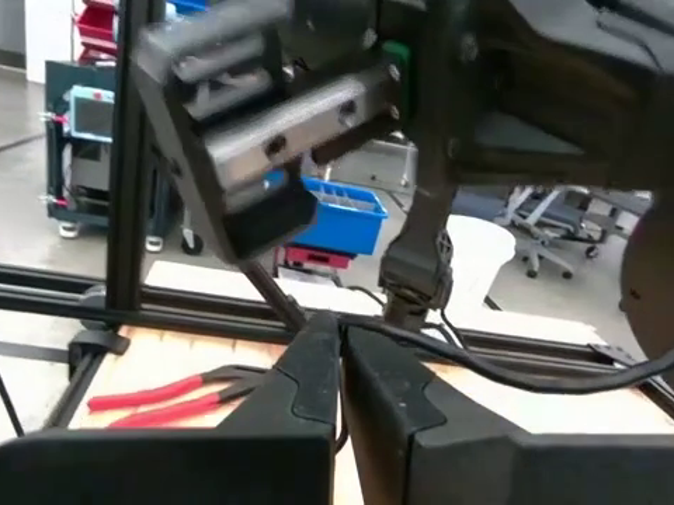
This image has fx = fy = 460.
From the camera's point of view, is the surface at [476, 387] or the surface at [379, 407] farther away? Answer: the surface at [476, 387]
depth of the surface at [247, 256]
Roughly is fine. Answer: roughly 0.11 m
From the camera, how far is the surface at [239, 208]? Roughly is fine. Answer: roughly 0.11 m
